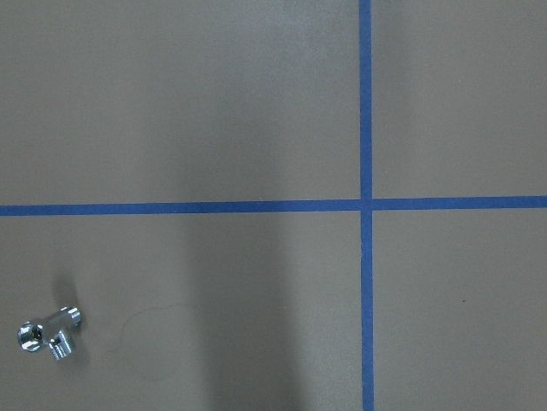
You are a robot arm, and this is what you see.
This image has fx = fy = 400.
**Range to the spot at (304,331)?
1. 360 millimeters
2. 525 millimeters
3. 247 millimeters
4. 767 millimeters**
1

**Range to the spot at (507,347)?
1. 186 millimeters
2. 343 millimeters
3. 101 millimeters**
2

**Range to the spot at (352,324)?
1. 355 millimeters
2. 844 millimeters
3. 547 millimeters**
1

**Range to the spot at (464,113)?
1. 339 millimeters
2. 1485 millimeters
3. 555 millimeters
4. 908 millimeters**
1

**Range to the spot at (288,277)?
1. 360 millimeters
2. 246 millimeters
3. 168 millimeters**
1

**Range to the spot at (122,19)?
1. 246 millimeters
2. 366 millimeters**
2

